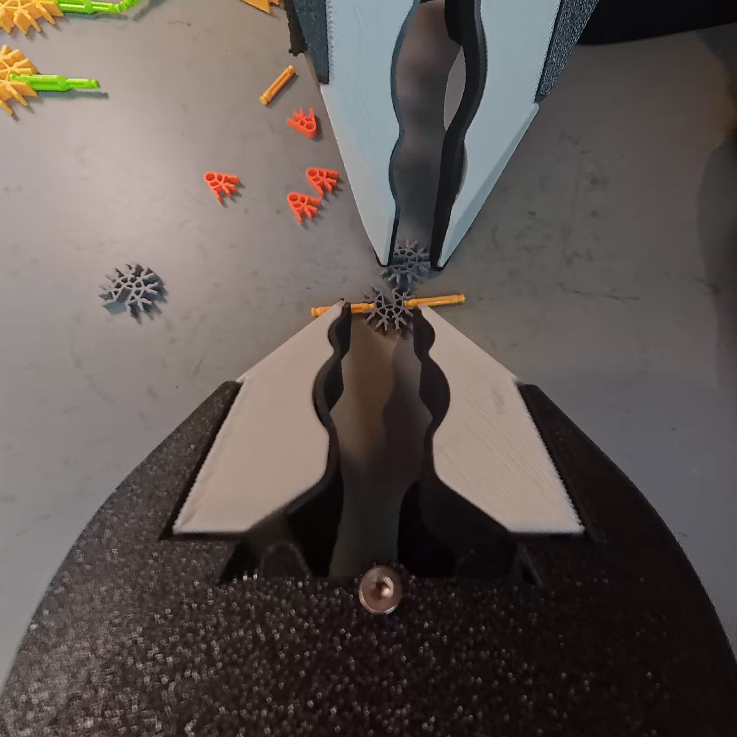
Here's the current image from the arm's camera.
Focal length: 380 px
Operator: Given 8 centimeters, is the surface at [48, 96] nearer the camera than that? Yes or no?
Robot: No
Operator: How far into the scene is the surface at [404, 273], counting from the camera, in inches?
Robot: 6.3 inches
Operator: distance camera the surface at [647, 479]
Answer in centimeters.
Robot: 14.2 centimeters
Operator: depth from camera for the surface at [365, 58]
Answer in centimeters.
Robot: 10.6 centimeters
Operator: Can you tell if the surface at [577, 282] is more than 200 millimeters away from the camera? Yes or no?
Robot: No
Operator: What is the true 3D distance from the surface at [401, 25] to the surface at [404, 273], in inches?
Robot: 3.2 inches
